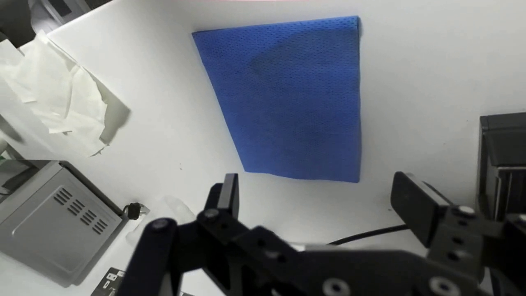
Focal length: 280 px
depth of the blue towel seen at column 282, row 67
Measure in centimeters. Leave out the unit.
33.2
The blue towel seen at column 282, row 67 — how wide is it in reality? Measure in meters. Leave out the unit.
0.193
